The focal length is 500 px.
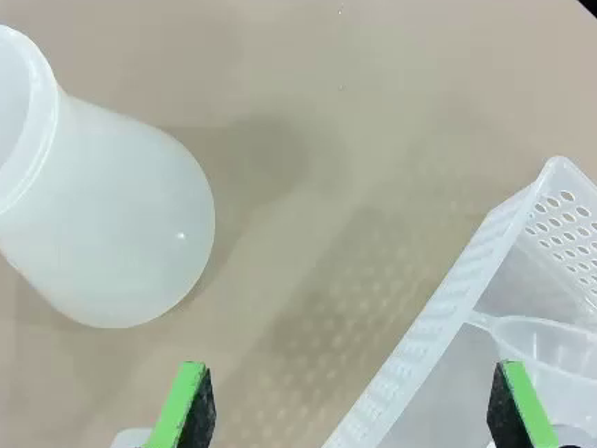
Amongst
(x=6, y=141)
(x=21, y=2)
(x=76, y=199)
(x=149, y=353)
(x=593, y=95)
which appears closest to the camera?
(x=6, y=141)

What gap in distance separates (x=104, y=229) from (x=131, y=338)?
0.390 feet

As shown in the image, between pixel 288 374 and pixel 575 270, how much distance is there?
17.7 centimetres

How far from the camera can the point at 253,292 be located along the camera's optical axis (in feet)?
0.851

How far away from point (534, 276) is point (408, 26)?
0.173 metres

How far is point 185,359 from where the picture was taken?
25.1 centimetres

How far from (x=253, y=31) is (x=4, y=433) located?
0.275m

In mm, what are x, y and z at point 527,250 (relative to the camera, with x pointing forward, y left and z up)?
(277, -136, -16)

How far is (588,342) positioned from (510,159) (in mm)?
127

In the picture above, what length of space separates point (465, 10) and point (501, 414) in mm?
271

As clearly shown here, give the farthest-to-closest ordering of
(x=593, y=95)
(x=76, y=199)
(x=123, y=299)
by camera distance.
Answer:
1. (x=593, y=95)
2. (x=123, y=299)
3. (x=76, y=199)

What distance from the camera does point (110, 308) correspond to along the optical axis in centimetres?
21.5

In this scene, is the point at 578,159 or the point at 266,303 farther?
the point at 578,159

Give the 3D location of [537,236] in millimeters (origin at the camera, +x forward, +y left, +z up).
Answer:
(266, -137, -7)

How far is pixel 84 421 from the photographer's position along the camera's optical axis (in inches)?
9.45

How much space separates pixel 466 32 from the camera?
0.971 ft

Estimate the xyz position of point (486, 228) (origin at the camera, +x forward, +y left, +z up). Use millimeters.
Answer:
(255, -100, -2)

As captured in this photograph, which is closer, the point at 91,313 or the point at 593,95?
the point at 91,313

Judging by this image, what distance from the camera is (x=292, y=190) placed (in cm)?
26.9

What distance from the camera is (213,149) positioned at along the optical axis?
0.269 m

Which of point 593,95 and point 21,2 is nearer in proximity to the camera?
point 21,2

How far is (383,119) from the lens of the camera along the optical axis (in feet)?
0.921

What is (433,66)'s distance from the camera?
28.9cm
